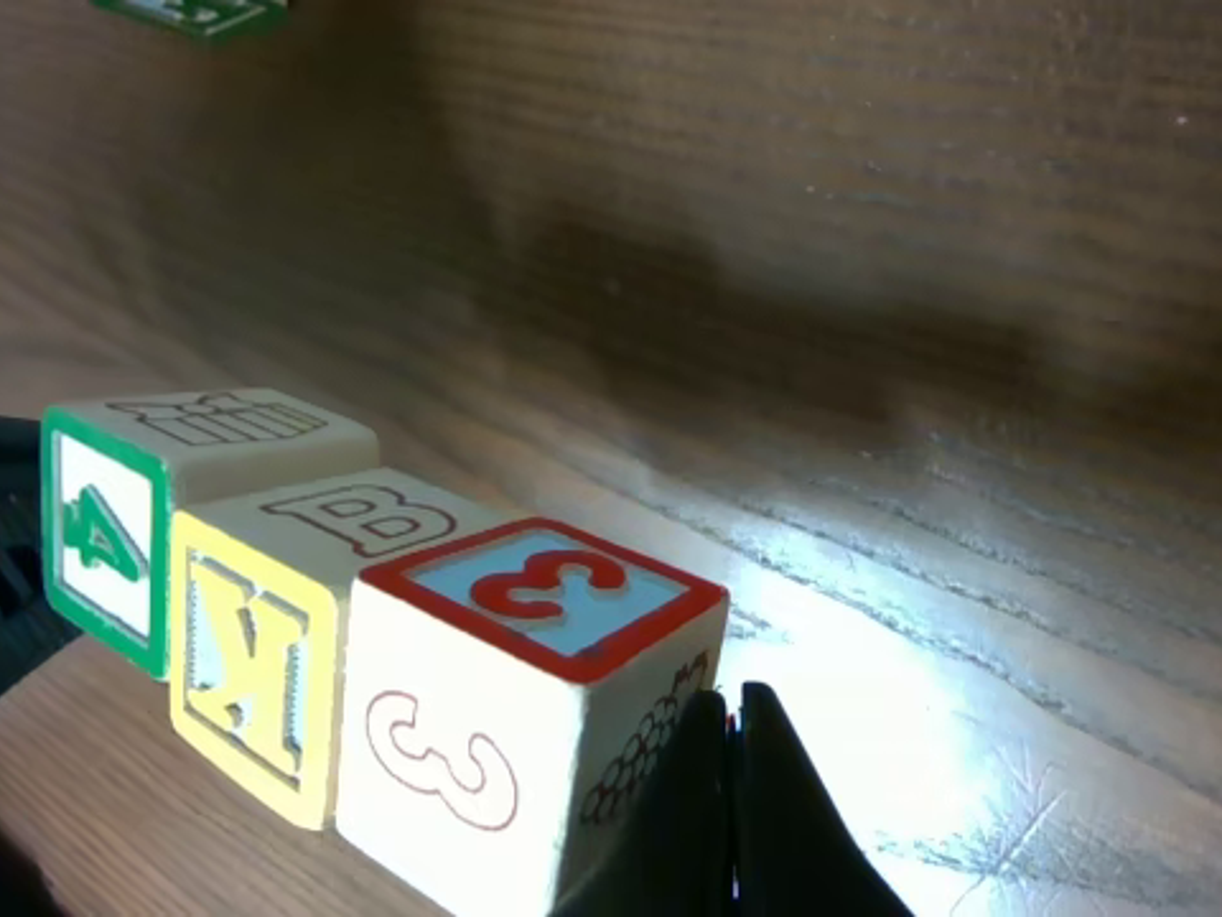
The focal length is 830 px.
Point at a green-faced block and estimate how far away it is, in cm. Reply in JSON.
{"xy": [151, 454], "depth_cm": 10.4}
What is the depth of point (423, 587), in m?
0.09
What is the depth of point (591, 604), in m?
0.09
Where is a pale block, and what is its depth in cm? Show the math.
Location: (530, 638)
Opposite edges: (386, 864), (594, 537)
Apparent size = sqrt((594 - 386)^2 + (864 - 537)^2) = 388 px
Real size: about 4.3 cm
Depth = focal length * real size / apparent size = 830 * 4.3 / 388 = 9.2 cm
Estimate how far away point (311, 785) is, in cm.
9.2
